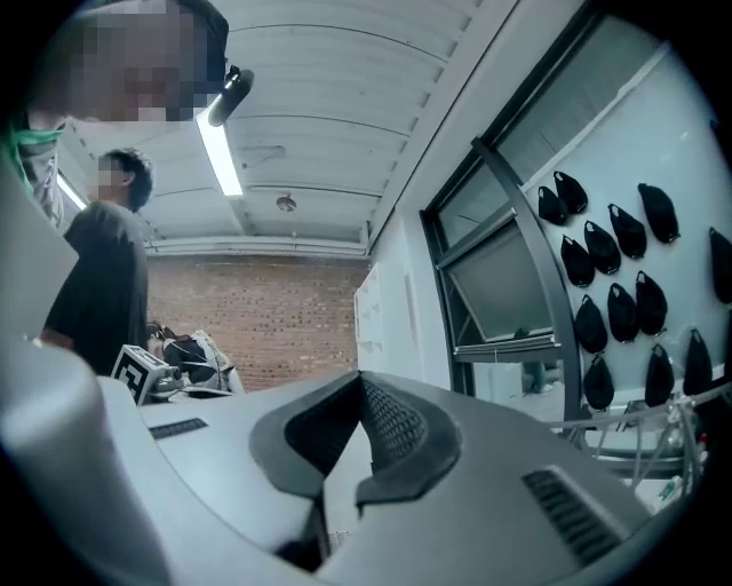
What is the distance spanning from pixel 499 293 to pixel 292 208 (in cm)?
197.6

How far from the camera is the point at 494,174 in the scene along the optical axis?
34.18 inches

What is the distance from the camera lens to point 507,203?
2.733 feet

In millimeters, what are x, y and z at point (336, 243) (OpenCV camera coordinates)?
(-352, -578, 2250)

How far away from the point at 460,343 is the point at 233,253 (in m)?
3.04

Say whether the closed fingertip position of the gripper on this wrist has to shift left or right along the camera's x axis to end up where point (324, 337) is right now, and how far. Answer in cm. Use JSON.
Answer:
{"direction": "left", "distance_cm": 51.5}

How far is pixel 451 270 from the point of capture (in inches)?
59.21

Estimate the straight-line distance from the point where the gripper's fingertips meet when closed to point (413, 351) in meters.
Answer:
1.33

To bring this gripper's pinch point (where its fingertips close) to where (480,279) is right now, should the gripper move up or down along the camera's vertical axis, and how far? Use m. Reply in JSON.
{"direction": "up", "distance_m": 0.107}

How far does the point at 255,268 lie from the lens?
2277 mm

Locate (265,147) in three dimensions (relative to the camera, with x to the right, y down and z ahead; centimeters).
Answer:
(-90.4, -129.7, 121.3)

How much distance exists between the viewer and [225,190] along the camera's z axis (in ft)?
3.94

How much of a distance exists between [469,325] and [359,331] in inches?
47.75

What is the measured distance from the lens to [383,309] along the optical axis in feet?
4.42

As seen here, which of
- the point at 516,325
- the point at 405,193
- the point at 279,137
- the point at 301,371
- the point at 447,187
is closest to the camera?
the point at 516,325

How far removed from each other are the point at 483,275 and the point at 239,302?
111.04 inches

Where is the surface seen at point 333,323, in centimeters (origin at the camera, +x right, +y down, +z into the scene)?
(-40.9, 50.8, 231.8)

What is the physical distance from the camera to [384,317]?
132.5 cm

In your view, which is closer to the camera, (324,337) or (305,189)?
(305,189)

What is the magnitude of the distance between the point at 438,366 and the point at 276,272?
2.32 meters

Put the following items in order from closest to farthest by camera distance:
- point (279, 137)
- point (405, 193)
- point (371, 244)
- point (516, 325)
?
point (516, 325) < point (279, 137) < point (405, 193) < point (371, 244)

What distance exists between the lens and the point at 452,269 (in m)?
1.50

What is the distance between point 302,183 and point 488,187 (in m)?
1.84

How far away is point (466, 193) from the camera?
135.8cm

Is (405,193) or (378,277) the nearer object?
(378,277)

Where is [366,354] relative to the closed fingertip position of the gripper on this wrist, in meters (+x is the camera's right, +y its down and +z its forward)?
(0.048, 0.770, 1.899)

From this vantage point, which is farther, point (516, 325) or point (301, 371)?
point (301, 371)
